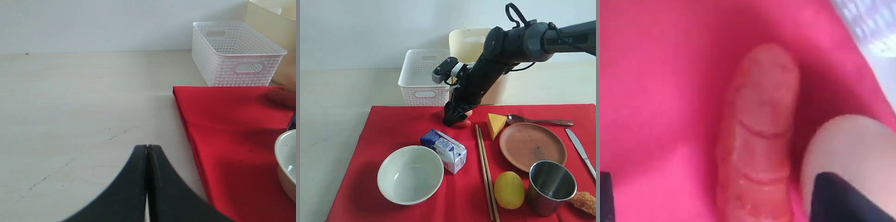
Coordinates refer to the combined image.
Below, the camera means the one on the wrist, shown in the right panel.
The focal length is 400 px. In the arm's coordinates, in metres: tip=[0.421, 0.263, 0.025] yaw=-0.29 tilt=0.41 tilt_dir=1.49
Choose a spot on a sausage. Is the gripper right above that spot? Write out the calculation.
Sausage: pixel (761, 170)
Going straight down, the gripper lands at: (720, 186)
Error right in the image: about 0.015 m
Error up in the image: about 0.006 m
Image right, in the arm's axes = (cos(yaw), sin(yaw)) = (cos(-0.29), sin(-0.29)) = (0.958, -0.286)
Image up, in the arm's axes = (-sin(yaw), cos(yaw)) = (0.286, 0.958)
Move = error right * image right + error up * image up = 0.015 * (0.958, -0.286) + 0.006 * (0.286, 0.958) = (0.016, 0.001) m
Target = tip + move = (0.421, 0.263) + (0.016, 0.001) = (0.437, 0.264) m
Length of the move = sqrt(0.016^2 + 0.001^2) = 0.016 m
Lined up (within 0.02 m)? 0.016 < 0.02, so yes
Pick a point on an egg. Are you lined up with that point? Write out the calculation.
Egg: pixel (866, 170)
Going straight down, the gripper lands at: (720, 186)
Error right in the image: about 0.047 m
Error up in the image: about 0.010 m
Image right, in the arm's axes = (cos(yaw), sin(yaw)) = (cos(-0.29), sin(-0.29)) = (0.958, -0.286)
Image up, in the arm's axes = (-sin(yaw), cos(yaw)) = (0.286, 0.958)
Move = error right * image right + error up * image up = 0.047 * (0.958, -0.286) + 0.010 * (0.286, 0.958) = (0.048, -0.004) m
Target = tip + move = (0.421, 0.263) + (0.048, -0.004) = (0.469, 0.259) m
Length of the move = sqrt(0.048^2 + (-0.004)^2) = 0.048 m
Lined up (within 0.02 m)? 0.048 >= 0.02, so no
